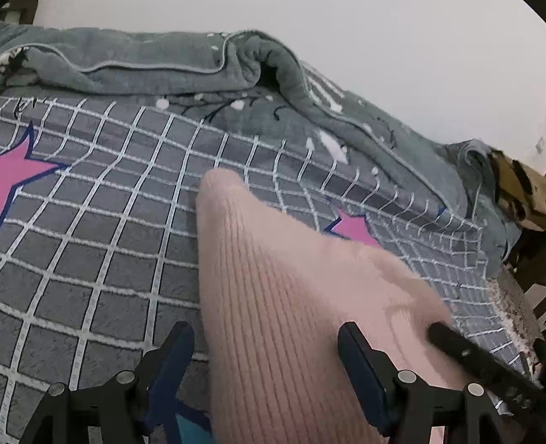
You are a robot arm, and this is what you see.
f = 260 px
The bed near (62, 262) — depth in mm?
137
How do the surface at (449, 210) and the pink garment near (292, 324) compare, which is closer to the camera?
pink garment near (292, 324)
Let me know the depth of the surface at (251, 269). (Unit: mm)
137
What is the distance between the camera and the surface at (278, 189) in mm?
348
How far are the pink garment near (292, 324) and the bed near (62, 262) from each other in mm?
164
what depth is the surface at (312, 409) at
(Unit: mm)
84
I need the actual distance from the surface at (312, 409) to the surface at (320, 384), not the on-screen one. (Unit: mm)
13
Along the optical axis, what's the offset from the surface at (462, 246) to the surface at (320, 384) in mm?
-409
